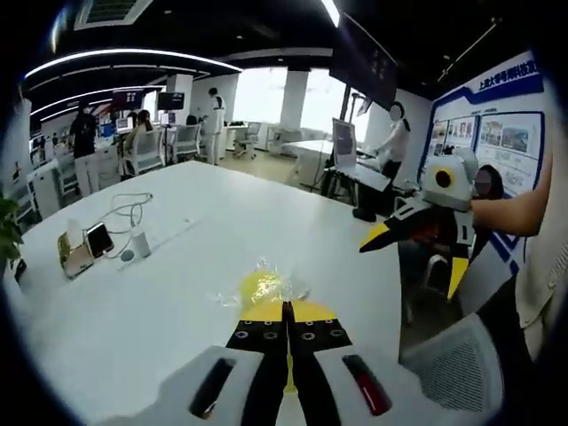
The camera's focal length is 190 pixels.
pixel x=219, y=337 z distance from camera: 0.234m
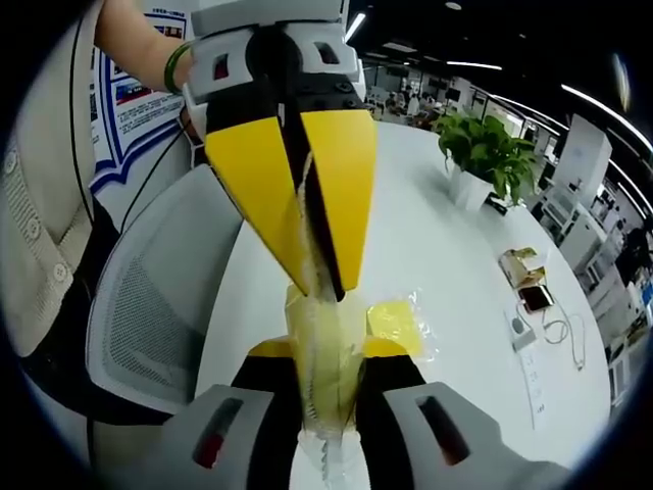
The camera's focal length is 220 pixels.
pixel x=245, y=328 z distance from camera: 0.300m
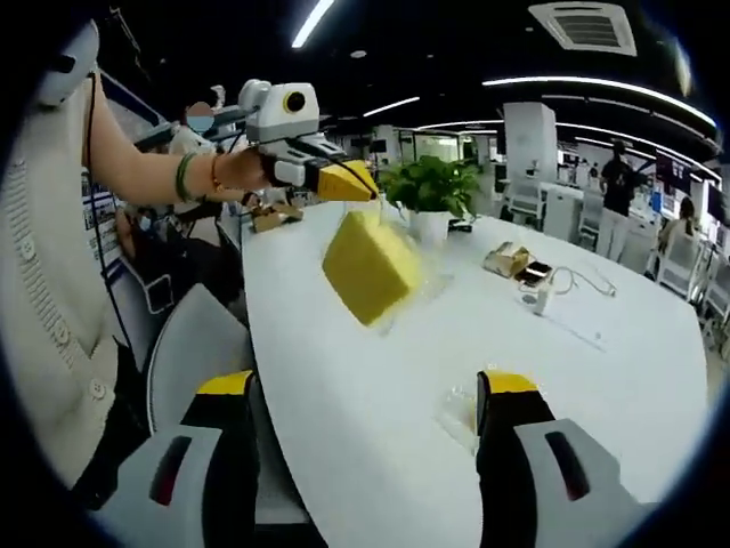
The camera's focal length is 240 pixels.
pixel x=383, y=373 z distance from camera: 0.378m
